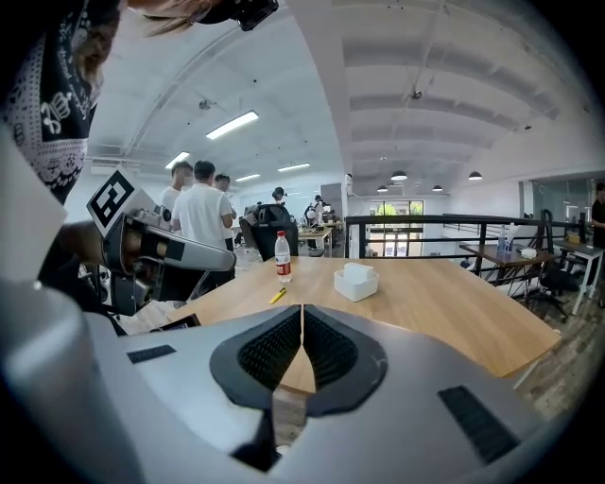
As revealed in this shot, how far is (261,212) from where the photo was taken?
3.555 ft

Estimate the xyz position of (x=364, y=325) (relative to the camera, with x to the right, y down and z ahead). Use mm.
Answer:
(35, 50, 71)

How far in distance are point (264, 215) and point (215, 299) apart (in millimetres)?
723

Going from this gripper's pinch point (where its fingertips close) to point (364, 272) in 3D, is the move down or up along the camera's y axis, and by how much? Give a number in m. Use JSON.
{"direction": "down", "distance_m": 0.063}

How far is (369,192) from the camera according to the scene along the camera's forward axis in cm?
573.8

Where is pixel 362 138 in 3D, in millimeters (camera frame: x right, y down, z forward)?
(1761, -2980, 3556)

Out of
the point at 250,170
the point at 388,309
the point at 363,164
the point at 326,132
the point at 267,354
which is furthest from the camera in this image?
the point at 250,170

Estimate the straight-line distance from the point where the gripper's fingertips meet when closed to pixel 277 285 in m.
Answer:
0.512

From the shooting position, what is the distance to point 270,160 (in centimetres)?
523.7

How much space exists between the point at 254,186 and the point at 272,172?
103.8 cm

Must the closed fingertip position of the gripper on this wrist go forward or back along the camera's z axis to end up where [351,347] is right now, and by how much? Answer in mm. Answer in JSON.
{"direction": "back", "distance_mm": 50}

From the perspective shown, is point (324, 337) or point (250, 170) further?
point (250, 170)

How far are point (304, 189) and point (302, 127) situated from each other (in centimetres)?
247.6

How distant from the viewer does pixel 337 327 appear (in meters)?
0.072

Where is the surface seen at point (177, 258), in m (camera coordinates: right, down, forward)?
(-0.128, 0.020, 0.118)

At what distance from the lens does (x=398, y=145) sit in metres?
3.523

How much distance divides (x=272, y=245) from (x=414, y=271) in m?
1.026

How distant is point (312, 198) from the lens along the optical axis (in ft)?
18.384

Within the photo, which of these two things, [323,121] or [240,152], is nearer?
[323,121]

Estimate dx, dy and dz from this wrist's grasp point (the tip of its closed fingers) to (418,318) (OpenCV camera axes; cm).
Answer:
(33.0, 16.9, 20.1)

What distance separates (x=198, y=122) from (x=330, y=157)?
4371mm

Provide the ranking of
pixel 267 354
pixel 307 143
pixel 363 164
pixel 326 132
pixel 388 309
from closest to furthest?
1. pixel 267 354
2. pixel 388 309
3. pixel 326 132
4. pixel 307 143
5. pixel 363 164

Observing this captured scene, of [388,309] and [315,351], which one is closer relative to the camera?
[315,351]

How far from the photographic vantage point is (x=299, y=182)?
18.505ft

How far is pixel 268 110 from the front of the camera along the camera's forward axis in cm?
265.0

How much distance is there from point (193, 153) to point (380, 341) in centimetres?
609.7

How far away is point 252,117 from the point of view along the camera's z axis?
6.361ft
